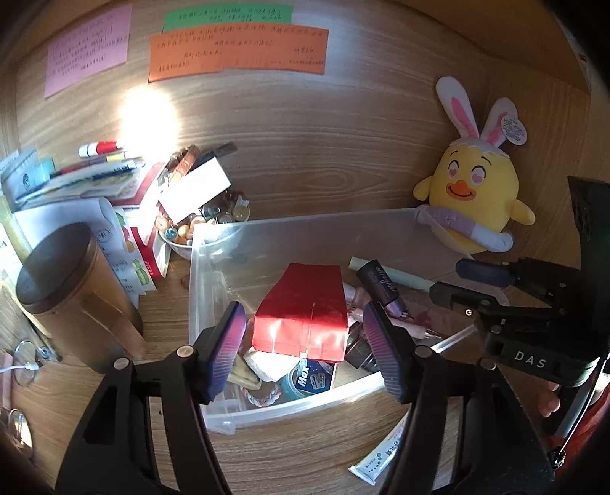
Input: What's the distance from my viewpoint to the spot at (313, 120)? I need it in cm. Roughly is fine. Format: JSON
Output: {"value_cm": 27}
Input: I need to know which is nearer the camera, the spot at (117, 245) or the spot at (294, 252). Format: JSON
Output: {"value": "spot at (117, 245)"}
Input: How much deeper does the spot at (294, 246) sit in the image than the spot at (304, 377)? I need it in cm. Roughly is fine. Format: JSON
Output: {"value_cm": 9}
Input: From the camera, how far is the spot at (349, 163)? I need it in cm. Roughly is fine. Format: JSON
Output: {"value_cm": 32}
